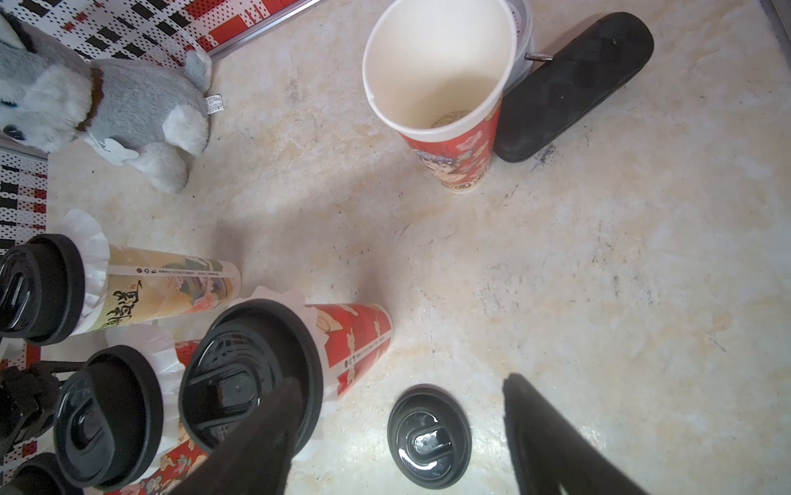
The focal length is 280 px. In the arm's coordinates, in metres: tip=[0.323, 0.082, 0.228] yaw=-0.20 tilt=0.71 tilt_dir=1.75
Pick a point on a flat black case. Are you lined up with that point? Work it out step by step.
Flat black case: at (574, 86)
Spot straight below the gripper: (461, 332)
Error right in the image ≈ 0.118 m
Error up in the image ≈ 0.220 m
Image right, in the arm's axes = (cos(yaw), sin(yaw)) = (cos(-0.20), sin(-0.20)) = (0.980, -0.199)
Image up, in the arm's axes = (-sin(yaw), cos(yaw)) = (0.199, 0.980)
Move = error right * image right + error up * image up = 0.118 * (0.980, -0.199) + 0.220 * (0.199, 0.980) = (0.159, 0.192) m
New position = tip + move = (0.323, 0.082) + (0.159, 0.192) = (0.482, 0.274) m
Distance to move = sqrt(0.159^2 + 0.192^2) = 0.249 m
Lined up (within 0.02 m)? 0.249 >= 0.02, so no
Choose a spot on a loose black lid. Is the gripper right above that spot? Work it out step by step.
Loose black lid: at (428, 437)
Spot straight below the gripper: (461, 332)
Error right in the image ≈ -0.036 m
Error up in the image ≈ -0.096 m
Image right, in the arm's axes = (cos(yaw), sin(yaw)) = (cos(-0.20), sin(-0.20)) = (0.980, -0.199)
Image up, in the arm's axes = (-sin(yaw), cos(yaw)) = (0.199, 0.980)
Move = error right * image right + error up * image up = -0.036 * (0.980, -0.199) + (-0.096) * (0.199, 0.980) = (-0.054, -0.087) m
New position = tip + move = (0.323, 0.082) + (-0.054, -0.087) = (0.269, -0.005) m
Distance to move = sqrt((-0.054)^2 + (-0.087)^2) = 0.102 m
Lined up (within 0.02 m)? 0.102 >= 0.02, so no
